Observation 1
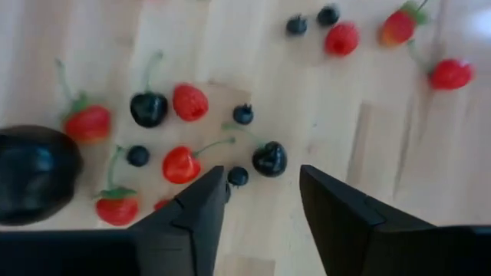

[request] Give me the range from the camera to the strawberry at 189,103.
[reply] 0.17 metres.
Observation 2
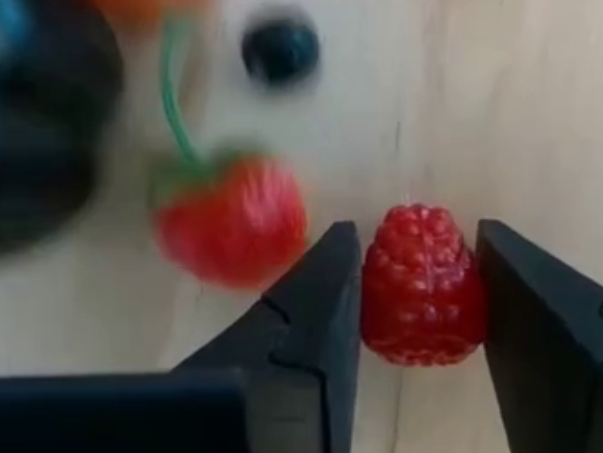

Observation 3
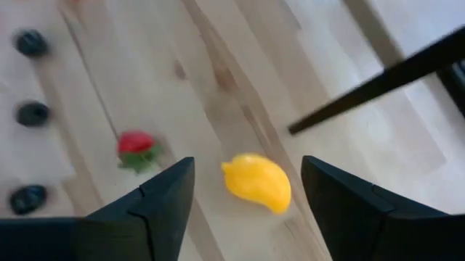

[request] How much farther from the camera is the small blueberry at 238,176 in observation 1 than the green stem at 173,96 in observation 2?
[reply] 0.06 metres.
